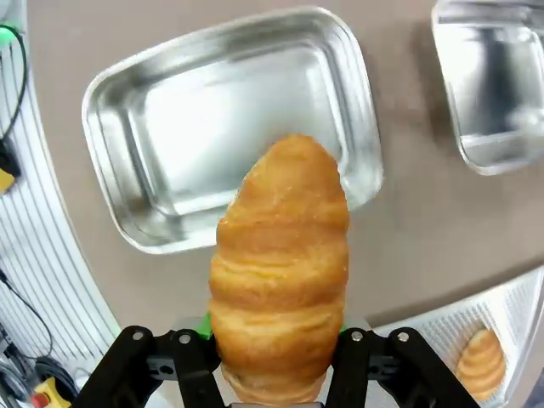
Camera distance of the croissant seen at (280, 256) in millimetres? 97 mm.
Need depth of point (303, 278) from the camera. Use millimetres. 95 mm.
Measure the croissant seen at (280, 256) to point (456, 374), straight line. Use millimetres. 372 mm.
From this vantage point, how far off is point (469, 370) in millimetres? 283 mm.
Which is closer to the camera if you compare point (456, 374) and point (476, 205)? Point (476, 205).
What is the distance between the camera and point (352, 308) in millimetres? 283 mm.
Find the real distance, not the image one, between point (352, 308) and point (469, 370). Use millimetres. 190 mm.
